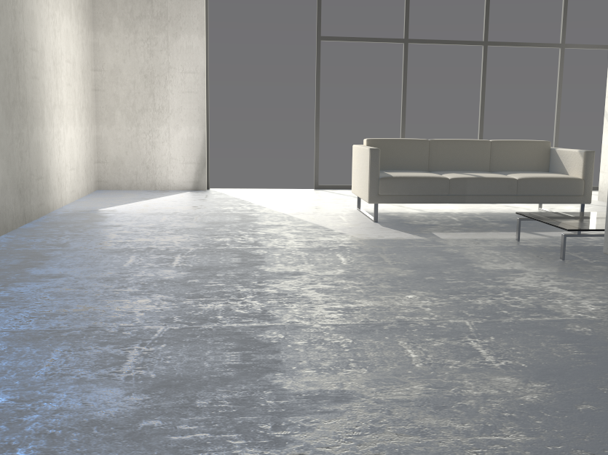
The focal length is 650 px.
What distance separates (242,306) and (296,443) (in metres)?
1.21

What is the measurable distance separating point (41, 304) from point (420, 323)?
1.59 metres

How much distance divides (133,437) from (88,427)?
0.14m

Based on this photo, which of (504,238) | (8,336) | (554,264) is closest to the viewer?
(8,336)

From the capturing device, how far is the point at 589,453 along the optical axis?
61.8 inches

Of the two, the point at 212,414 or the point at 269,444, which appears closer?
the point at 269,444

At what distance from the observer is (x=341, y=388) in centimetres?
194

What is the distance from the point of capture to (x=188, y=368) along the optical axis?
2078mm

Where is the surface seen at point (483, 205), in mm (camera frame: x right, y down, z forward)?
(1769, -219, 6340)

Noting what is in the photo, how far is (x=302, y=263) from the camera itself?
11.9 feet

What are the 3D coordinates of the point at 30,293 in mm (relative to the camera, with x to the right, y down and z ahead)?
(-1234, 297, 2950)

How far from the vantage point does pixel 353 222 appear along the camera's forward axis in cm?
516

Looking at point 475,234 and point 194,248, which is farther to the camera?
point 475,234

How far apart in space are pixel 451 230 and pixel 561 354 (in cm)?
264

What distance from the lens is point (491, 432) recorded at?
167cm

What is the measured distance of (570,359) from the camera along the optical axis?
7.19 ft

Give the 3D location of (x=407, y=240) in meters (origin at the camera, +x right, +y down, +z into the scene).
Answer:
(0.70, 0.09, 4.39)

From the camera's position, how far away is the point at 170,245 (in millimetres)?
4108

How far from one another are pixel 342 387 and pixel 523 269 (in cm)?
196

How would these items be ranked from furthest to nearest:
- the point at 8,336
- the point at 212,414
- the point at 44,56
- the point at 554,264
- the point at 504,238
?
the point at 44,56 > the point at 504,238 > the point at 554,264 > the point at 8,336 > the point at 212,414

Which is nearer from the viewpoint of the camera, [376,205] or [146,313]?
[146,313]

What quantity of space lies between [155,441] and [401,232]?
3285 millimetres

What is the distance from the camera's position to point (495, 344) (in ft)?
7.64
